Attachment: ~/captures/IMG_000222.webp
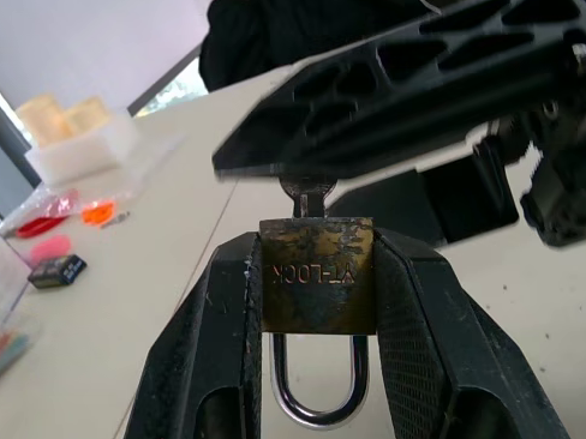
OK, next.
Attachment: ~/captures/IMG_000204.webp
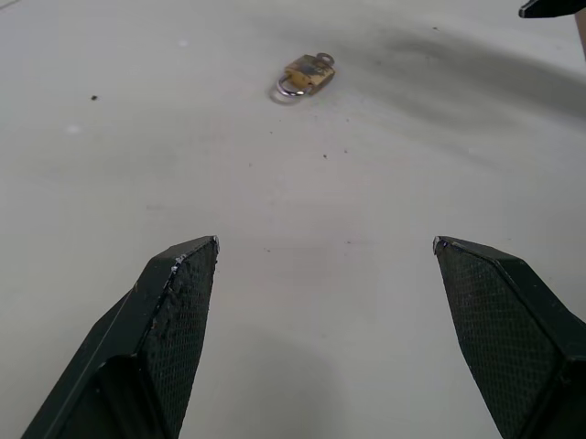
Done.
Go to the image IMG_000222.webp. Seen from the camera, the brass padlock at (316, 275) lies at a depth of 9.2 centimeters.
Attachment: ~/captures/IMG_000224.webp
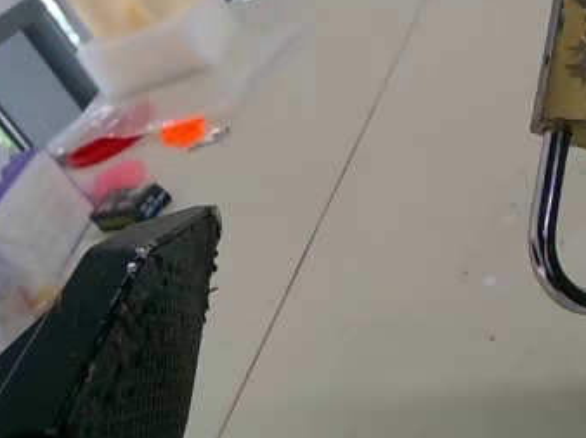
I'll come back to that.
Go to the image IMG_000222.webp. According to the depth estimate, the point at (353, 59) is 9.0 centimeters from the camera.
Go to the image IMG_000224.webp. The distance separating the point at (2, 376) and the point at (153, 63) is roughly 59.4 centimeters.
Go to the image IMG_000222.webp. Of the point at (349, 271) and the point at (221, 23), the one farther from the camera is the point at (221, 23).
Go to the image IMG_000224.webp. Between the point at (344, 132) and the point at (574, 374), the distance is 23.2 centimeters.
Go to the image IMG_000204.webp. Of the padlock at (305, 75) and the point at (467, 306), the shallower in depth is the point at (467, 306).
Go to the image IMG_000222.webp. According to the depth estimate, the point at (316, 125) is 9.3 centimeters from the camera.
